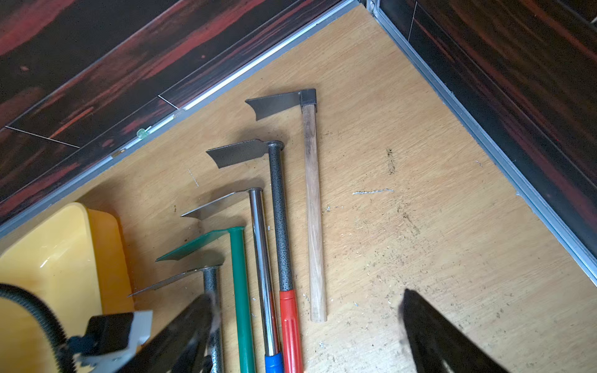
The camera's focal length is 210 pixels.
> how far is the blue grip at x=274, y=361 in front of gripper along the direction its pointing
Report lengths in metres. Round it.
About 0.10 metres, forward only.
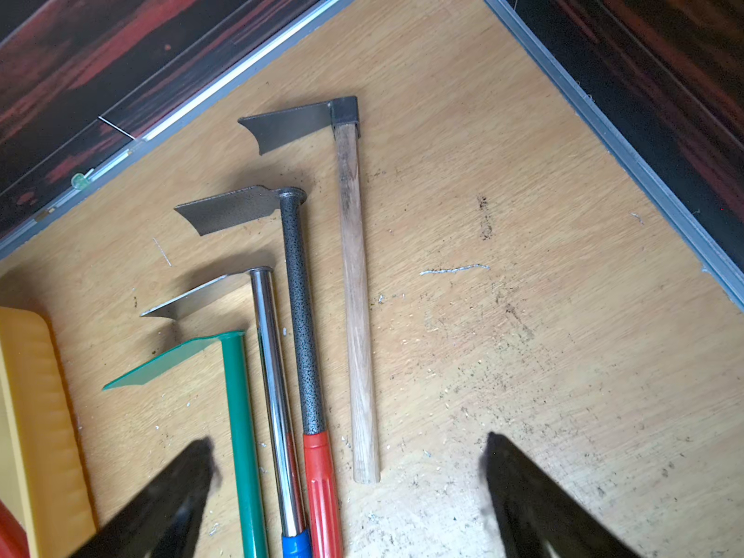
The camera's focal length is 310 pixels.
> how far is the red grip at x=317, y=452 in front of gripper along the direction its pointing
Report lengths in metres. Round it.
About 0.13 metres, forward only.
